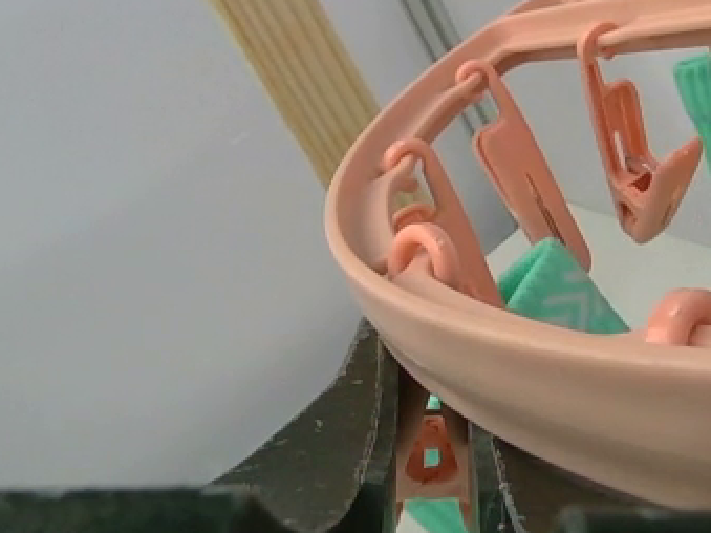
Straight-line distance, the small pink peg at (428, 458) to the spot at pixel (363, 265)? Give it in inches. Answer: 1.3 inches
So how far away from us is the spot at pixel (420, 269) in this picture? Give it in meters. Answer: 0.126 meters
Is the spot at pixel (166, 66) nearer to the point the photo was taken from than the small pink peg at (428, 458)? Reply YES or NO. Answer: NO
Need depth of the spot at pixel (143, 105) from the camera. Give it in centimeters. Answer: 77.0 centimeters
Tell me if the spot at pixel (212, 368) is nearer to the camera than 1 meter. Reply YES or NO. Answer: YES
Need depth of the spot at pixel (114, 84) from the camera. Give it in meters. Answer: 0.754 meters
